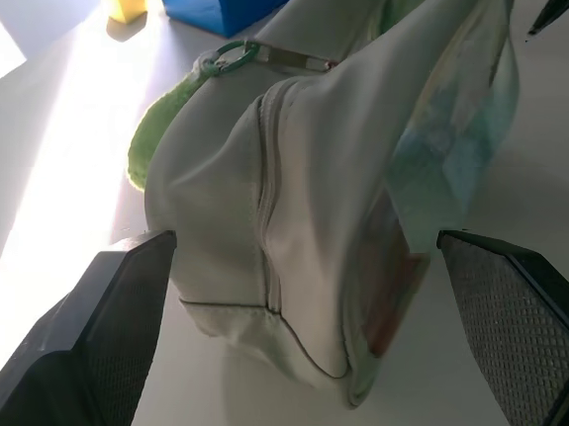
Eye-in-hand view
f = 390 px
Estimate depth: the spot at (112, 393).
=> 65 millimeters.
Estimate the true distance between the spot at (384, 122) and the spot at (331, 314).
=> 53 millimeters.
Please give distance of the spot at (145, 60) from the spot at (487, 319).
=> 497 millimeters.
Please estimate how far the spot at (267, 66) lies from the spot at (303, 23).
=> 35 millimeters.
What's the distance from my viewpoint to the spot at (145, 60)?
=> 478 millimeters.
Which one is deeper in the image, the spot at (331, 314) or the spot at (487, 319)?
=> The spot at (331, 314).
